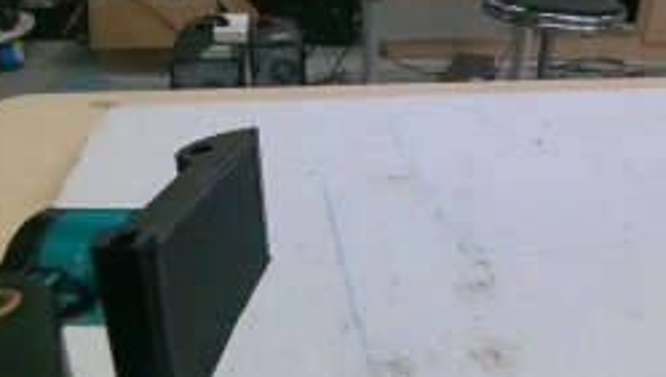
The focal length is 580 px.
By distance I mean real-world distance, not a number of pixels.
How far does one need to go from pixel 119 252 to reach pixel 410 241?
0.213 meters

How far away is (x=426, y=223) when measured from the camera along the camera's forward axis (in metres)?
0.287

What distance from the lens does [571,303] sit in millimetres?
231

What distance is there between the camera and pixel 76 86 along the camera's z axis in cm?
233.3

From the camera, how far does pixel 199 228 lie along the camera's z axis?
8.1cm

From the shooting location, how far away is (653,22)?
2677 millimetres

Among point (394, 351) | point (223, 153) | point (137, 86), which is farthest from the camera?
point (137, 86)

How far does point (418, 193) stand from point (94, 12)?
2430 mm

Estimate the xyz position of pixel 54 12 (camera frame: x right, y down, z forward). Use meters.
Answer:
(-1.274, -0.824, 2.836)

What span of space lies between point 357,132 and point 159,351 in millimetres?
316

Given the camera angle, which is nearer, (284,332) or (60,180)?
(284,332)

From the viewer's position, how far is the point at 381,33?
1.902m

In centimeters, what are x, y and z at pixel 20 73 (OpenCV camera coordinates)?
(-123.1, -46.5, 248.0)

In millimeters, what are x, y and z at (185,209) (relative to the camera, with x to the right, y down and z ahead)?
(-18, 3, 77)

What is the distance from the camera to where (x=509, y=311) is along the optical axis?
228 mm

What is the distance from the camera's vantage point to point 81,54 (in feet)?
8.850

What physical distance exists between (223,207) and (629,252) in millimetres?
232

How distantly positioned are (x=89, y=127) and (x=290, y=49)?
52.04 inches

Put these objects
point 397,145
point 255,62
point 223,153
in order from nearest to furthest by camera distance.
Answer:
point 223,153 < point 397,145 < point 255,62

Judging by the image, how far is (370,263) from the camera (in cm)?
25.9

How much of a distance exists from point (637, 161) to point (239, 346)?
0.870 feet

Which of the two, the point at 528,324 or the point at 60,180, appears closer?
the point at 528,324

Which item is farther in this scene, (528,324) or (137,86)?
(137,86)
